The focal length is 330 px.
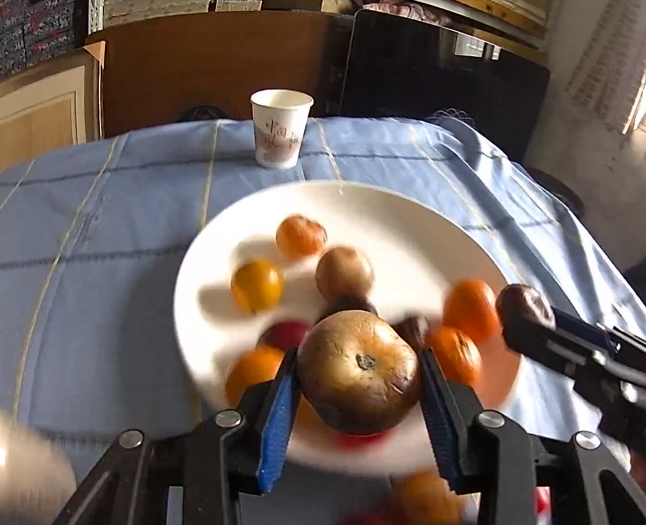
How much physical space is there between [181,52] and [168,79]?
4.06 inches

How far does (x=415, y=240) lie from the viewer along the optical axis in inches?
12.08

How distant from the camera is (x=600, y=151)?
3.325 feet

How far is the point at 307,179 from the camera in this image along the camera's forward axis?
383mm

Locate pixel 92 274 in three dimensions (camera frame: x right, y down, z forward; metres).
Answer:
(-0.206, 0.008, 0.244)

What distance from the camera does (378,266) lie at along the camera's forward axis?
28.6 cm

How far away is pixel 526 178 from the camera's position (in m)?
0.46

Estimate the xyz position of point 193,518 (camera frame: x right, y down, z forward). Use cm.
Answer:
(-2.7, 4.8, 4.6)

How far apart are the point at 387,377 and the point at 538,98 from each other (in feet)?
5.36

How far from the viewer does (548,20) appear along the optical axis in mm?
986

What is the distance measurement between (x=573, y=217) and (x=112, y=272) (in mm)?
564

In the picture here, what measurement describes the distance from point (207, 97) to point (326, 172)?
2.864 feet

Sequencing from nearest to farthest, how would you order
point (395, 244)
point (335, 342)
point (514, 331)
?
point (335, 342)
point (514, 331)
point (395, 244)

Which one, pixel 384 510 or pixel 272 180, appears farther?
pixel 272 180

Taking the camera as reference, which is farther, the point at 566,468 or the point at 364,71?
the point at 364,71

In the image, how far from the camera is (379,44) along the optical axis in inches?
37.22

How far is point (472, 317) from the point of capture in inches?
8.13

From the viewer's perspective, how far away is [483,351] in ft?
0.72

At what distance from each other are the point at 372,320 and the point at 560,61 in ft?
5.63

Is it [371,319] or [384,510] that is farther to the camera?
[384,510]

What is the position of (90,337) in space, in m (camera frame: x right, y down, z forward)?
(-0.179, 0.053, 0.203)

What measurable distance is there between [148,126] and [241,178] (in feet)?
2.98

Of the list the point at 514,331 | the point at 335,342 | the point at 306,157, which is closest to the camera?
the point at 335,342
